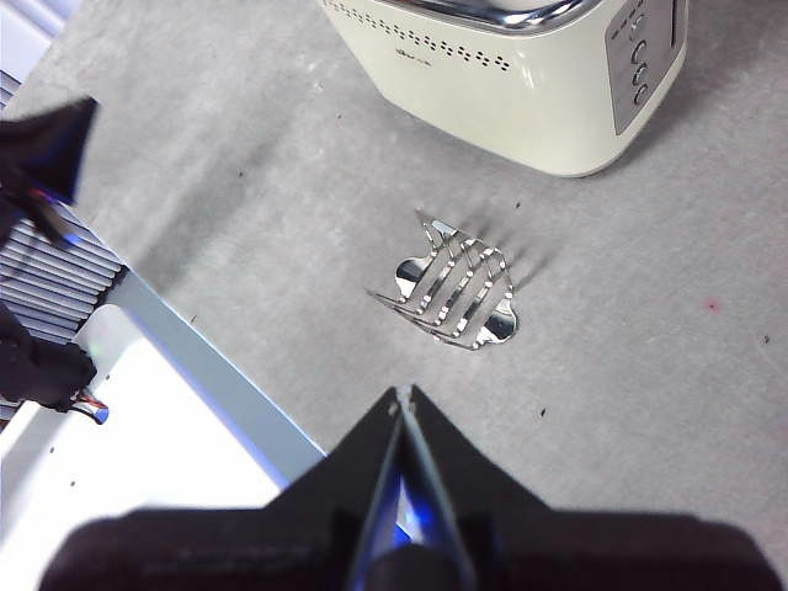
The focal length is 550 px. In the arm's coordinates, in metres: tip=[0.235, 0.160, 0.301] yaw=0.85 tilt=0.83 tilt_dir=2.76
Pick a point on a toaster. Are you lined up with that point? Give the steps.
Toaster: pixel (550, 85)
Spot straight below the gripper: (549, 497)
Offset right in the image ~ 0.036 m
Offset up in the image ~ 0.214 m
Image right, in the arm's axes = (cos(yaw), sin(yaw)) = (cos(0.85), sin(0.85)) = (0.660, 0.751)
Image up, in the arm's axes = (-sin(yaw), cos(yaw)) = (-0.751, 0.660)
Move = offset right * image right + offset up * image up = 0.036 * (0.660, 0.751) + 0.214 * (-0.751, 0.660) = (-0.137, 0.168) m
Goal = tip + move = (0.235, 0.160) + (-0.137, 0.168) = (0.098, 0.328) m
Length of the move = sqrt((-0.137)**2 + 0.168**2) = 0.217 m
Lined up (within 0.02 m)? 0.217 >= 0.02, so no
